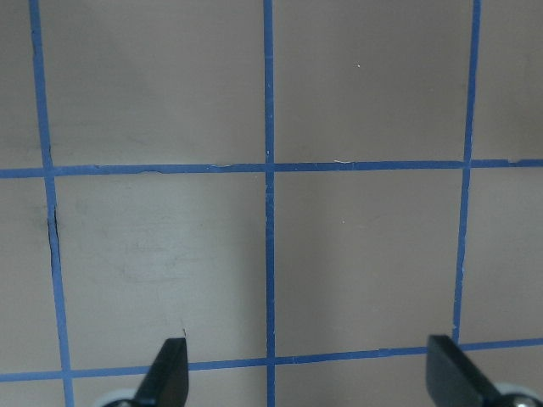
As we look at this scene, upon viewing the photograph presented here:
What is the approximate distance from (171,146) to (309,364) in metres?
0.313

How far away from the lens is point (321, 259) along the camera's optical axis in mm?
473

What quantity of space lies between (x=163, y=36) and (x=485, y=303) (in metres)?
0.507

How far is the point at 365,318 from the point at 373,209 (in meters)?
0.139

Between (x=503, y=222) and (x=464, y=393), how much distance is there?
1.453ft

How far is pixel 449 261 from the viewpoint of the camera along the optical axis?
1.615 feet

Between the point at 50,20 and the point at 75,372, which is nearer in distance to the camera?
the point at 50,20

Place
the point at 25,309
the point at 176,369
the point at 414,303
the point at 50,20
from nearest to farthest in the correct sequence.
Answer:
the point at 176,369 → the point at 50,20 → the point at 25,309 → the point at 414,303

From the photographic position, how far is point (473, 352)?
0.515 m

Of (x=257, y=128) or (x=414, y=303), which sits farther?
(x=414, y=303)

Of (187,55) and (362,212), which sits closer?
(187,55)

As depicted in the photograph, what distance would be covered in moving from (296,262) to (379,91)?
222mm

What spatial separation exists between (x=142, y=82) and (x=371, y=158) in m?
0.271

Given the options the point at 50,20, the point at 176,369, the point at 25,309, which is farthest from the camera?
the point at 25,309

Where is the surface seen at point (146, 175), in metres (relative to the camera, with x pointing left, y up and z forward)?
(0.144, 0.030, 0.438)

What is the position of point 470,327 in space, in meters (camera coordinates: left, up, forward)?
(-0.254, -0.162, 0.509)

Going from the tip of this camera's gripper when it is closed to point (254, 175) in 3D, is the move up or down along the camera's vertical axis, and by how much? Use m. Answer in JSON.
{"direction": "up", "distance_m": 0.090}

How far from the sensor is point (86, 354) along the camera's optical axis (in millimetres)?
459

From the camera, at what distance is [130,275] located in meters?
0.451

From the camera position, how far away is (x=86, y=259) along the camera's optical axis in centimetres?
44.3

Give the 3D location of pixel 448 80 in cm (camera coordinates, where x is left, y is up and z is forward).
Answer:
(-20.3, 14.3, 46.0)

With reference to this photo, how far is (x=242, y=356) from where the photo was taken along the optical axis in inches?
18.90

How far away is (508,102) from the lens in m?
0.471

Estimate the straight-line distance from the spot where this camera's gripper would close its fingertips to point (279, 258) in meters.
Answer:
0.307

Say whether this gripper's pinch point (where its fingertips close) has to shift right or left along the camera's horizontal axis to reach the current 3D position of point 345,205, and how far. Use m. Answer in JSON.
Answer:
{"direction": "right", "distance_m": 0.072}

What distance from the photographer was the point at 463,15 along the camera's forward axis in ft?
1.479

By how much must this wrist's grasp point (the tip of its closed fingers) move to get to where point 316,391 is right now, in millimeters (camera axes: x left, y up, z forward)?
(-41, -181, 337)
